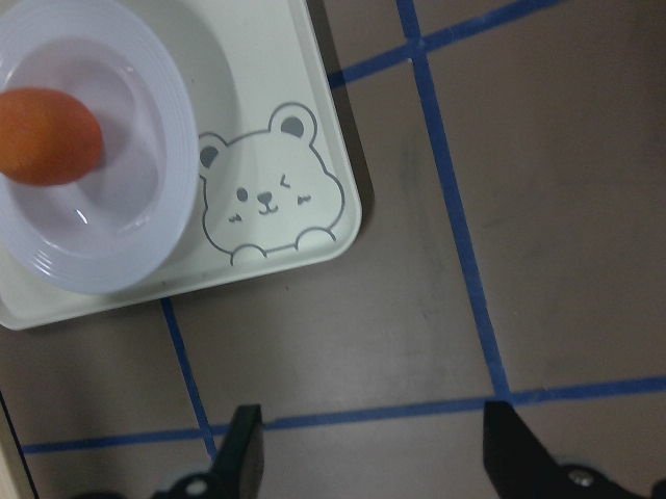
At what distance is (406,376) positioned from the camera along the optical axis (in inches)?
13.29

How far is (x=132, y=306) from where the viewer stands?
40.1cm

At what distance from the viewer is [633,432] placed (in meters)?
0.30

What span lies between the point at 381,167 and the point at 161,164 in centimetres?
17.0

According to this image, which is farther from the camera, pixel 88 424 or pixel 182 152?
pixel 88 424

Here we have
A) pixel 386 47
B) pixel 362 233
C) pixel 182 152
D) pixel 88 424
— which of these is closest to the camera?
pixel 386 47

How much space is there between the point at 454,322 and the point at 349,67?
18.1 centimetres

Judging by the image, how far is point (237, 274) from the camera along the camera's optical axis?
0.36 meters

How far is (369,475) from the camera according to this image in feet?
1.18

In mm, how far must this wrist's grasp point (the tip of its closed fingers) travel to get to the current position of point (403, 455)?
214

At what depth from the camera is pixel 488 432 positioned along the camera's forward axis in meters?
0.15

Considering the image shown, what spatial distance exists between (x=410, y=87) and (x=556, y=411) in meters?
0.23

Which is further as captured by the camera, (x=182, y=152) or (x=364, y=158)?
(x=182, y=152)

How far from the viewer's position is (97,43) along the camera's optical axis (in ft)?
1.12

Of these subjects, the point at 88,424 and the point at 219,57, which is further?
the point at 88,424

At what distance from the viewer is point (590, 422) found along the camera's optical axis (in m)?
0.30

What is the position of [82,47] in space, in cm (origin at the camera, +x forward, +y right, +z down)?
(34.6, -18.5, -14.4)

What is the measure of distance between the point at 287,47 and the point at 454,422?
0.28 metres

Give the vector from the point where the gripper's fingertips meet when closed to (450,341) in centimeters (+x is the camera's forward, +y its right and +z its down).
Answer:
(16.3, 6.4, 0.4)

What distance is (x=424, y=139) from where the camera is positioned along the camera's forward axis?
0.30 m

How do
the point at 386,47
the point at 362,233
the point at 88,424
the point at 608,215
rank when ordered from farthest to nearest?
the point at 88,424, the point at 362,233, the point at 386,47, the point at 608,215

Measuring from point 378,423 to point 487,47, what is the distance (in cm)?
26.2

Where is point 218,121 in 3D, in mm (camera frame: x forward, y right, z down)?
(344, -87, -90)

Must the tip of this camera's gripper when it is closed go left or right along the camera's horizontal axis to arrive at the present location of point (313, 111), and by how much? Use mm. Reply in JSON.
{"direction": "left", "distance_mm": 28}

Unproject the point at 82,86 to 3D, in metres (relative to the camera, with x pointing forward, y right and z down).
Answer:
(0.366, -0.196, -0.122)

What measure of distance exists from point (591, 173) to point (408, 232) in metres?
0.11

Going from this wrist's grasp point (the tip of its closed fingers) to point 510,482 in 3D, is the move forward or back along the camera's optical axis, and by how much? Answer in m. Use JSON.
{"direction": "back", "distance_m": 0.033}
